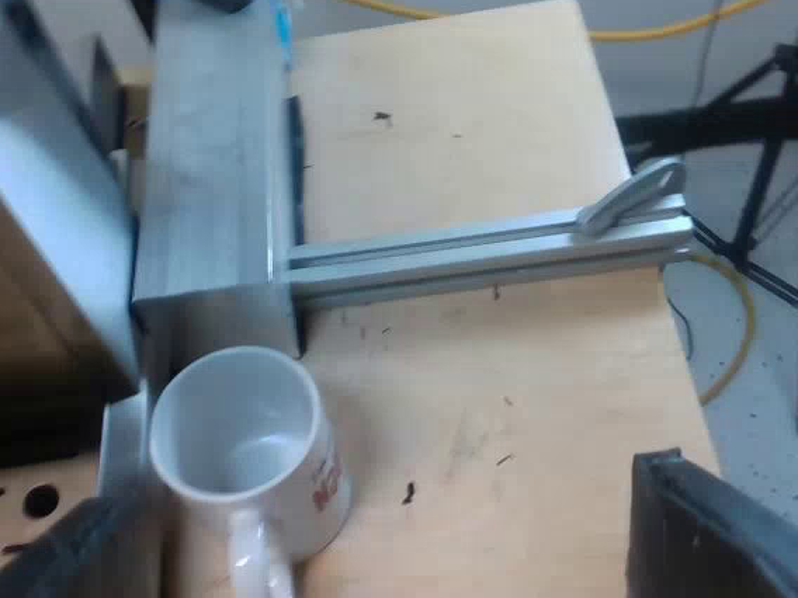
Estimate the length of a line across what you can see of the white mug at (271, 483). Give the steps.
Real size ≈ 11.8 cm
Endpoints: (194, 364), (316, 552)
Apparent size = sqrt((316 - 194)^2 + (552 - 364)^2) = 224 px
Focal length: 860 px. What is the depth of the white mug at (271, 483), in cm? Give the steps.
Distance from the camera = focal length * real size / apparent size = 860 * 11.8 / 224 = 45.3 cm
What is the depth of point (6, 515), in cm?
42.8
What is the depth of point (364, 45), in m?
0.680
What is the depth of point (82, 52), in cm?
61.5
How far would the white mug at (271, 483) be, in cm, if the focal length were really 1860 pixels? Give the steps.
Distance from the camera = focal length * real size / apparent size = 1860 * 11.8 / 224 = 98.0 cm
